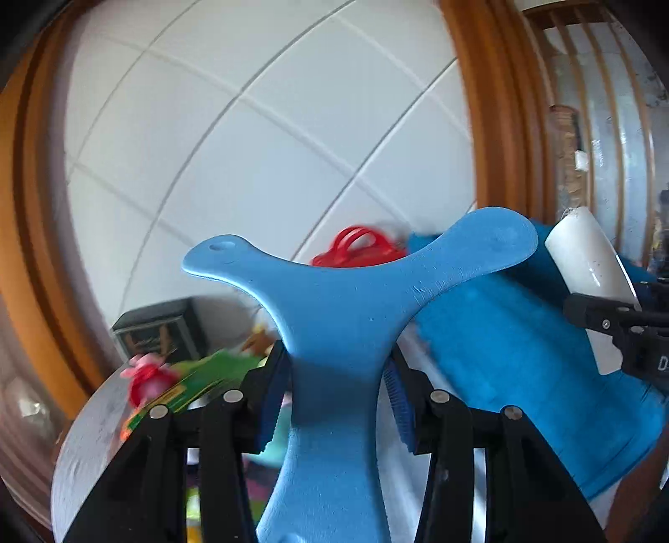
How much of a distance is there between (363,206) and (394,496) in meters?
0.72

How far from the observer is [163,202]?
1.926 ft

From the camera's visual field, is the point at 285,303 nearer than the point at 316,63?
Yes

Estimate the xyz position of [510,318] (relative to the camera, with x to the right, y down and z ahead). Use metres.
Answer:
(0.212, 0.044, 0.254)

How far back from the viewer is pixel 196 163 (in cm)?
57.7

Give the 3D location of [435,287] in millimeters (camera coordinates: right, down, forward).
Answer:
(57, 3, 135)

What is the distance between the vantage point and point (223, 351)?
1.707 ft

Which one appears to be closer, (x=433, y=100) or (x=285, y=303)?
(x=285, y=303)

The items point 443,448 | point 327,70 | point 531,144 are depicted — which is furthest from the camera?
point 531,144

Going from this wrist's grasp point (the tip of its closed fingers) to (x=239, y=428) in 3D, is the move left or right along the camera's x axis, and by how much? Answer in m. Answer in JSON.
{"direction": "left", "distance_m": 0.029}

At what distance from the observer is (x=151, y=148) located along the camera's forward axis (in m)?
0.52

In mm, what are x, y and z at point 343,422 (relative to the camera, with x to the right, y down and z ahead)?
(4, 55, 90)

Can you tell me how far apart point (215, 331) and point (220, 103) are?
692 mm

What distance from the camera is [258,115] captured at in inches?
22.54

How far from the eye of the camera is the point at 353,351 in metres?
0.11

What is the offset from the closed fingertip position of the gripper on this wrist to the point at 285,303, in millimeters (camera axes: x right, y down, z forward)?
(-25, -23, 2)

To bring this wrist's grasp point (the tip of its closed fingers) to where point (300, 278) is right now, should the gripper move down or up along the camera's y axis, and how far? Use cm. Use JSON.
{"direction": "up", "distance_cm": 3.7}

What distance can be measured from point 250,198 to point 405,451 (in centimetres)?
69.6

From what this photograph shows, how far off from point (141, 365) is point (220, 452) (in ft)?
1.75

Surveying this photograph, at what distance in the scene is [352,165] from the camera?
2.249 ft

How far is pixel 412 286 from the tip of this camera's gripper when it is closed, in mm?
55

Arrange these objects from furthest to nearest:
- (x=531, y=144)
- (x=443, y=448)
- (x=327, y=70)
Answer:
(x=531, y=144)
(x=327, y=70)
(x=443, y=448)

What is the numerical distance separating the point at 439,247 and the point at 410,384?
0.325 ft

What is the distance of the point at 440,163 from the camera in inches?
29.19

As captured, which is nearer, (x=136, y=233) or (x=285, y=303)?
(x=285, y=303)

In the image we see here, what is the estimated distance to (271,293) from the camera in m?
0.14

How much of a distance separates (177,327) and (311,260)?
0.43m
